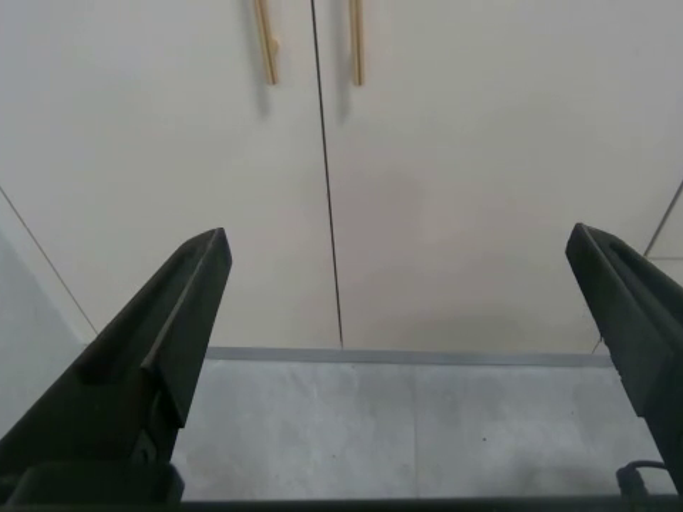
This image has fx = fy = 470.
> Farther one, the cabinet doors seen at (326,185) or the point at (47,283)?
the point at (47,283)
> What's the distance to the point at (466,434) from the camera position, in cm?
71.2 cm
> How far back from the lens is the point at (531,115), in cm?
45.6 cm
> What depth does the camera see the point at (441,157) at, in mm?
493 mm
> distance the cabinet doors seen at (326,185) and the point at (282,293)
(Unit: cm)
18.9 cm
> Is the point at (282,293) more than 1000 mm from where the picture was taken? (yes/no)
no
